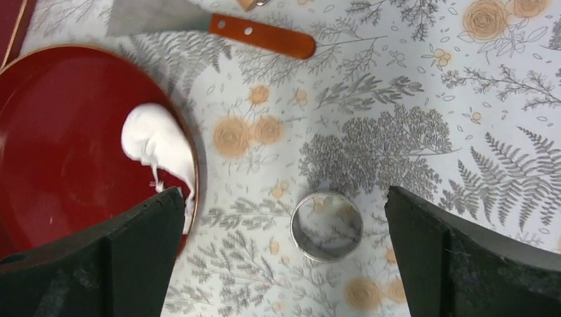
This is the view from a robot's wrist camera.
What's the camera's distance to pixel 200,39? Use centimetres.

38.5 cm.

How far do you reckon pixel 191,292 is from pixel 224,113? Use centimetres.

21.1 cm.

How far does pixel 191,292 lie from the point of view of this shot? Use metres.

0.415 m.

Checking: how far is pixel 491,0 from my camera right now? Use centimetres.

32.8 cm.

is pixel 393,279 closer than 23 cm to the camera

No.

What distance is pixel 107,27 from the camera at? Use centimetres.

40.4 cm.

